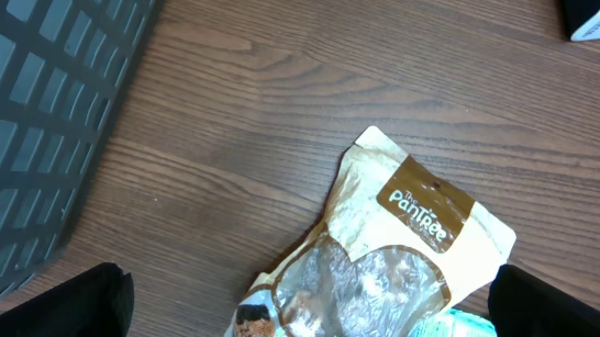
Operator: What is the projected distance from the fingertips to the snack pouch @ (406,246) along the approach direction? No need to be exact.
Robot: About 6 in
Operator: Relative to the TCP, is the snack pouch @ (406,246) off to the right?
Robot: Yes
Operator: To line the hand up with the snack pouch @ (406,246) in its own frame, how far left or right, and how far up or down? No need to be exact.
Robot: Right: 3 in and down: 5 in
